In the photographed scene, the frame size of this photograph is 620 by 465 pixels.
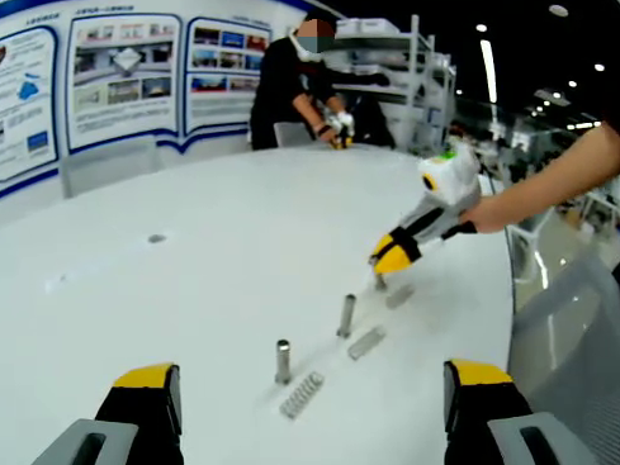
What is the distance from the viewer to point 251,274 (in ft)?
1.307

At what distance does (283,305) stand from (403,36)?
243.3 cm

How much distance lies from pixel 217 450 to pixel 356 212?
22.67 inches

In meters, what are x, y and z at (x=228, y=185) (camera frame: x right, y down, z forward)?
(-0.247, -0.144, 0.789)

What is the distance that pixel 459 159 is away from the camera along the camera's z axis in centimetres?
28.6

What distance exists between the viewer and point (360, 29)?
208.9 centimetres

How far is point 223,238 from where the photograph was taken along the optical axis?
0.488 metres

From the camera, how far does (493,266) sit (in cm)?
45.4

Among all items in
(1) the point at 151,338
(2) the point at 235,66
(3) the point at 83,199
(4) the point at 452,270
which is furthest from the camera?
(2) the point at 235,66

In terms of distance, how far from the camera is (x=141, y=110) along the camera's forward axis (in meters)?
1.658

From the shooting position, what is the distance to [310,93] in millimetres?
1486

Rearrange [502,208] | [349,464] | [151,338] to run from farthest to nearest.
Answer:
[502,208] → [151,338] → [349,464]

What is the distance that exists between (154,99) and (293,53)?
123.2cm

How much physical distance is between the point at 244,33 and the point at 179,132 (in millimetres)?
1177

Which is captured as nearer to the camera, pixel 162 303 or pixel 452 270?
pixel 162 303

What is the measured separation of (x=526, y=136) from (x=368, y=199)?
5.182 m

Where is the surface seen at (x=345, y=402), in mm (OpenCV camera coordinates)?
(35, 162, 219)

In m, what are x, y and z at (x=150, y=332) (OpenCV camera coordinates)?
(-0.194, 0.120, 0.269)

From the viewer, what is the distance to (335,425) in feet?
0.646

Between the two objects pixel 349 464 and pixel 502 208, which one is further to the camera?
pixel 502 208

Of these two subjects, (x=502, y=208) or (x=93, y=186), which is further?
(x=93, y=186)

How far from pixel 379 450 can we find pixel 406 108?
2.367 metres

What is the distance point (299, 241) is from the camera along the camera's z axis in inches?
19.67
